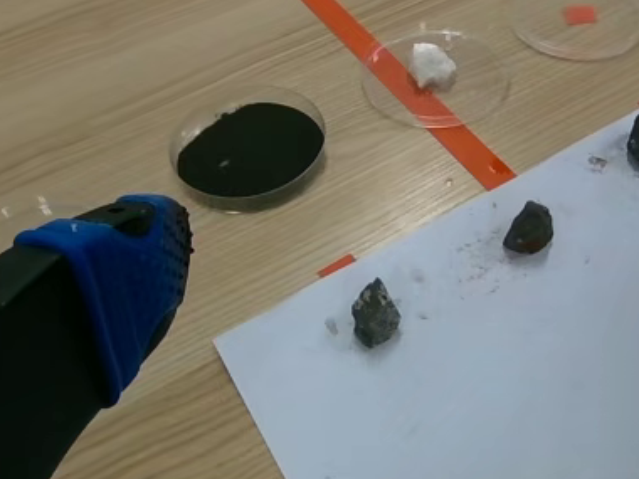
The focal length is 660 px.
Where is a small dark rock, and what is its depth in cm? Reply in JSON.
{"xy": [530, 236], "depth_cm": 32.2}
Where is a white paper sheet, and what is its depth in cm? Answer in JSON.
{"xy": [552, 451], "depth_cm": 27.2}
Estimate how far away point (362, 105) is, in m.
0.40
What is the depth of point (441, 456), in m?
0.27
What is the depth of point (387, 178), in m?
0.37
